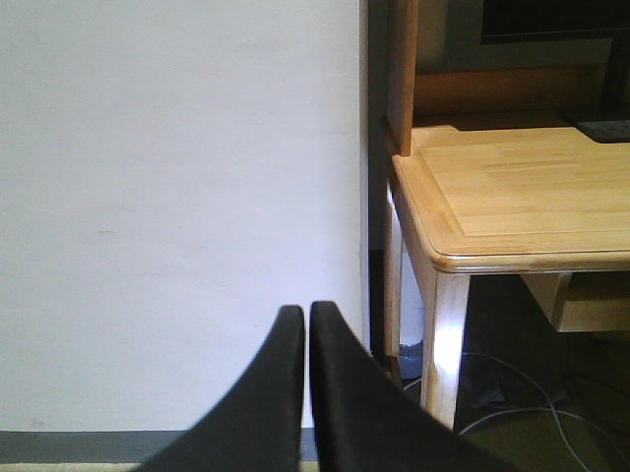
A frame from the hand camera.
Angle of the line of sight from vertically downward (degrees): 60
